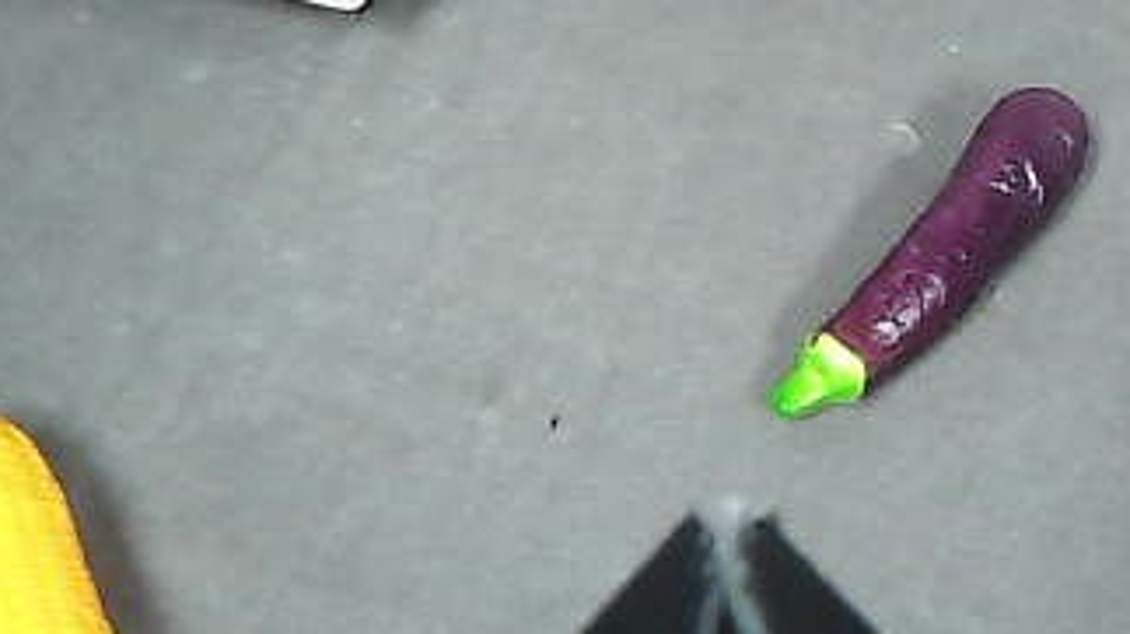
In the real world, how wide is the eggplant? Give it in meters.
Answer:
0.033 m
Estimate the camera's range to the eggplant. Give it in meters.
Answer:
0.566 m
